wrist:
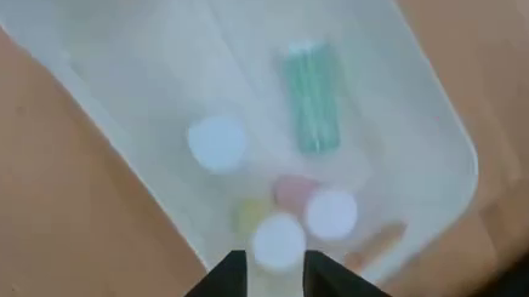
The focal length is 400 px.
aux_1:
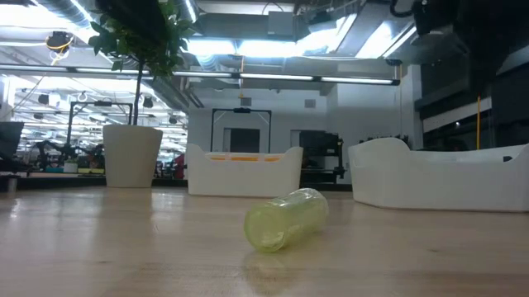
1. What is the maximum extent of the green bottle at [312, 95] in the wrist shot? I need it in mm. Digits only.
67
